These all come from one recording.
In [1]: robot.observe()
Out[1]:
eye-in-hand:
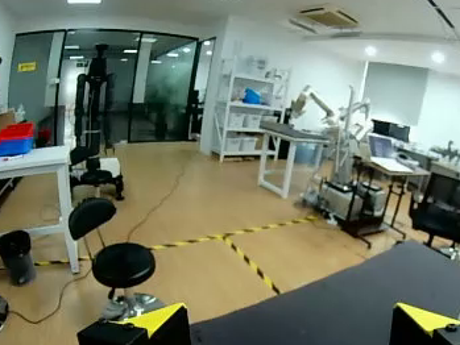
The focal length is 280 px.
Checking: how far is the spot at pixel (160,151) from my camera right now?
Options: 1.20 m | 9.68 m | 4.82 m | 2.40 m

4.82 m

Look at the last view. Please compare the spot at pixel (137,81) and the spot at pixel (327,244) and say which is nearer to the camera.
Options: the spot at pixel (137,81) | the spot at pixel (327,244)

the spot at pixel (327,244)

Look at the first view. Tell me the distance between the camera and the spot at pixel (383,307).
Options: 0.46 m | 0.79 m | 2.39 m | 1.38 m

0.46 m

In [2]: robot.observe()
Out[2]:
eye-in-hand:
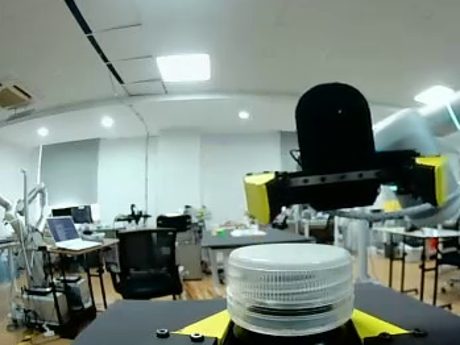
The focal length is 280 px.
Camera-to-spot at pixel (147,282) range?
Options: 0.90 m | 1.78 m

1.78 m

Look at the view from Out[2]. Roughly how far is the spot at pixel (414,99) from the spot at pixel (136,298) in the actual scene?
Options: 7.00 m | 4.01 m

4.01 m

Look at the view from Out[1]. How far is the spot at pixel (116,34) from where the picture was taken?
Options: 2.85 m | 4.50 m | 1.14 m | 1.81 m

4.50 m

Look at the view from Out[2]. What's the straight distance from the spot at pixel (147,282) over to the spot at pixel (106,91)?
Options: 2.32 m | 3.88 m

2.32 m

